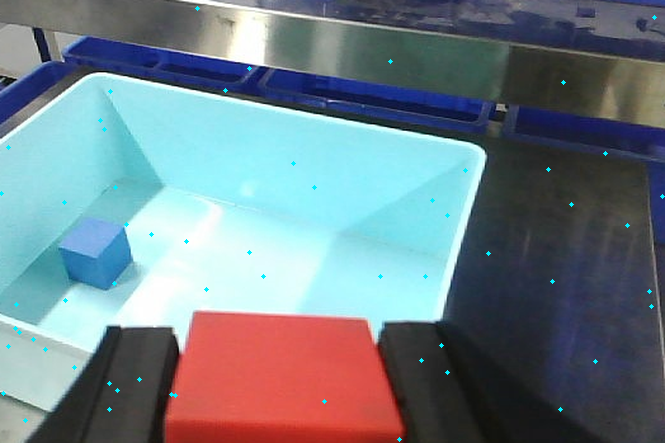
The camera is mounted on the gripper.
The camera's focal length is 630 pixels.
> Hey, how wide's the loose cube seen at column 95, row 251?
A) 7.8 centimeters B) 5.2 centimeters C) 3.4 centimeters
B
